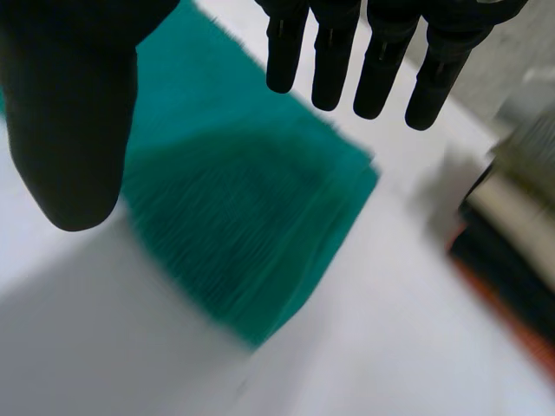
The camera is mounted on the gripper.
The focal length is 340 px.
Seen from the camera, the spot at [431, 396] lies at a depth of 183 mm.
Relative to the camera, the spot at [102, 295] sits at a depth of 133 mm.
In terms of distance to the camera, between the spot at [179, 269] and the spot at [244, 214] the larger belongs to the spot at [244, 214].
